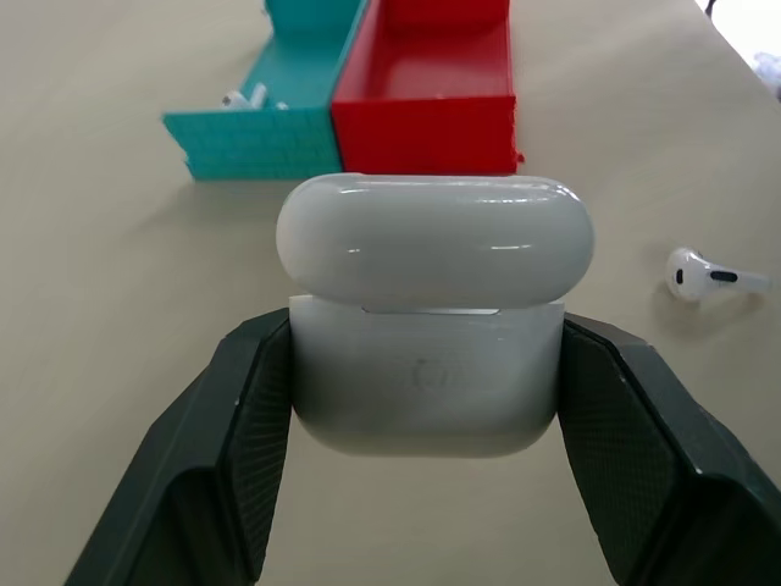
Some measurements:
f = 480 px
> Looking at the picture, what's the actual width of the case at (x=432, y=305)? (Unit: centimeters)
5.0 cm.
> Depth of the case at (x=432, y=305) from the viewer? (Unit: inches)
3.2 in.
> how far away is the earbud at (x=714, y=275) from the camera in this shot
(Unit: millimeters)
208 mm.
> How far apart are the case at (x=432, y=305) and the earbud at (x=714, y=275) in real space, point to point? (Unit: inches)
7.3 in.
